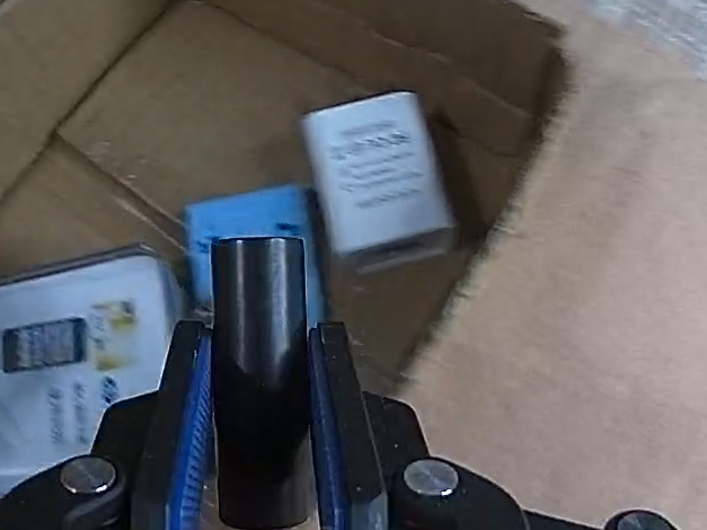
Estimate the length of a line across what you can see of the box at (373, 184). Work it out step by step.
Physical size ≈ 3.5 cm
Opposite edges: (319, 197), (437, 169)
Apparent size = √((437 - 319)² + (197 - 169)²) = 121 px
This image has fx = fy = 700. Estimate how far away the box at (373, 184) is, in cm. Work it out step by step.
Depth = focal length × physical size / apparent size = 700 × 3.5 / 121 = 20.2 cm
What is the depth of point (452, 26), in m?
0.198
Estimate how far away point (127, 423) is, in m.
0.092
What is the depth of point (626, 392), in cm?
18.1
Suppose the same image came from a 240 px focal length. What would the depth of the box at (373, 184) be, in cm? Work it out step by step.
Depth = focal length × physical size / apparent size = 240 × 3.5 / 121 = 6.9 cm
